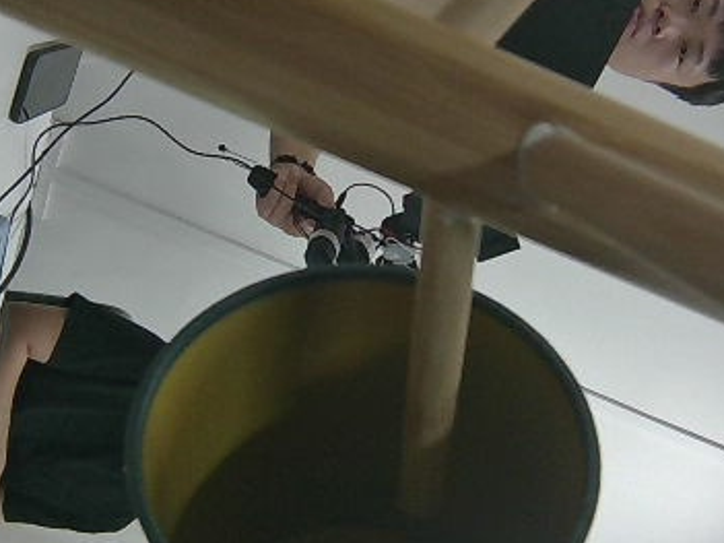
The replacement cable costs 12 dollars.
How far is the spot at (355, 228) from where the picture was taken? approx. 1233 mm
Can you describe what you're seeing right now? I see wooden bars and a dark-rimmed round object with a yellowish inside up close, with a hand near some black cables and equipment, part of a person's face and dark clothing against a pale background.
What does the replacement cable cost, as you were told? 12 dollars
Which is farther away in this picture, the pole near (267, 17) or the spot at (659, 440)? the spot at (659, 440)
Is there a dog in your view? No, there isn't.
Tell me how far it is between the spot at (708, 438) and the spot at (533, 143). approx. 2787 mm
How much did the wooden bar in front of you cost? I can't tell from the photo.
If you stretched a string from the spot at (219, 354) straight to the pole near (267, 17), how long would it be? approx. 71 mm
